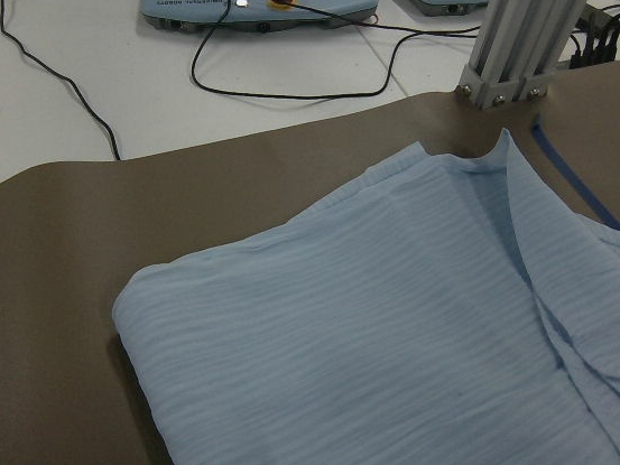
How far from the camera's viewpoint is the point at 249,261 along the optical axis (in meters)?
0.317

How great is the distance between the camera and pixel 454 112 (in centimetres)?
41.3

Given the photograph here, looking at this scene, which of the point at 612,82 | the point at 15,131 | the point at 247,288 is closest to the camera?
the point at 247,288

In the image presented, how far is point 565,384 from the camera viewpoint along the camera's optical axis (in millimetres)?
281

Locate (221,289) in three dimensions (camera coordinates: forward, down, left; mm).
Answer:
(305, 34, 52)

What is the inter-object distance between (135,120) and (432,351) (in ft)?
1.333

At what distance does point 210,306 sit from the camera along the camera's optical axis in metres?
0.298

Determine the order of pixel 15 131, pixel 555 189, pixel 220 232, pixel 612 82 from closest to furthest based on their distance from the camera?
pixel 220 232 < pixel 555 189 < pixel 612 82 < pixel 15 131

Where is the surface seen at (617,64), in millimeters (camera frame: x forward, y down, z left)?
(469, -150, -274)

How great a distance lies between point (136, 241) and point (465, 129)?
256mm

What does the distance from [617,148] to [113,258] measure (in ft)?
1.221

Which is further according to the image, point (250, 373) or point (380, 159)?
point (380, 159)

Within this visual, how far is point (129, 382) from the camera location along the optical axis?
0.269m

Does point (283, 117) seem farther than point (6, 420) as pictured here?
Yes

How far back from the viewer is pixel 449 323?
299mm

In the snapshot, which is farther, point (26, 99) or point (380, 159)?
point (26, 99)

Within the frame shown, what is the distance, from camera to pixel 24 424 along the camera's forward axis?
9.94 inches

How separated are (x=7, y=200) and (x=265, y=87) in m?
0.328

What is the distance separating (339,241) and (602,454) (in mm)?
178

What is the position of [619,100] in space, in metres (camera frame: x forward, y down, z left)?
(0.437, -0.110, -0.257)

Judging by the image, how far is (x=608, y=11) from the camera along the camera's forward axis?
0.735 meters

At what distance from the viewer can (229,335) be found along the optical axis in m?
0.288
